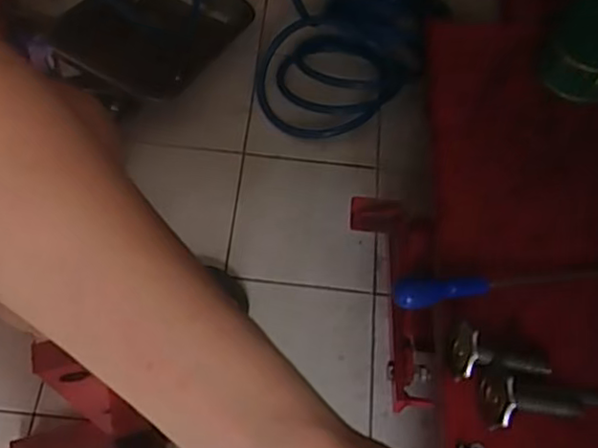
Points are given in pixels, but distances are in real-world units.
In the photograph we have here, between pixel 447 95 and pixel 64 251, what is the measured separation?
64.9 centimetres

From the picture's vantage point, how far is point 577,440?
57.9 cm

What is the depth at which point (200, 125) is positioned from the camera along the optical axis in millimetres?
903

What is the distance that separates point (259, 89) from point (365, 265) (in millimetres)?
320

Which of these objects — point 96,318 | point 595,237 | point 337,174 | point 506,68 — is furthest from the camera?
point 337,174

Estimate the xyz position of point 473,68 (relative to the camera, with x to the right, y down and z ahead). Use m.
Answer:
(0.216, -0.194, 0.784)

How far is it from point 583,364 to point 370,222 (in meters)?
0.264

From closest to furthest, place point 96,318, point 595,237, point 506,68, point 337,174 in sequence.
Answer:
point 96,318
point 595,237
point 506,68
point 337,174

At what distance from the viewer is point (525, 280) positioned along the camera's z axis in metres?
0.648

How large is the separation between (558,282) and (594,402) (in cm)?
11.7

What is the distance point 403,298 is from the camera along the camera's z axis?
2.011 feet

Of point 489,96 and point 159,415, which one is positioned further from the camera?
point 489,96

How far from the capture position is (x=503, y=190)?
65.1 cm

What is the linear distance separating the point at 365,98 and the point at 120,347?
2.271ft

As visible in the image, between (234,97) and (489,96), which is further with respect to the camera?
(234,97)

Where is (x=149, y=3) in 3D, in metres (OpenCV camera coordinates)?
(-0.243, -0.360, 0.999)

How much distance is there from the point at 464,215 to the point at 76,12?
0.618 meters

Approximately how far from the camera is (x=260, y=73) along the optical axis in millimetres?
954

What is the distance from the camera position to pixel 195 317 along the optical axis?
240mm

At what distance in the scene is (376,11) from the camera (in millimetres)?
882

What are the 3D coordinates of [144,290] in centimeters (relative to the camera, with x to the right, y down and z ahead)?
(-5.9, 2.5, 23.7)

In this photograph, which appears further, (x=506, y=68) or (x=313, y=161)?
(x=313, y=161)

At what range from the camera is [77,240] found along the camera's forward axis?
0.233m
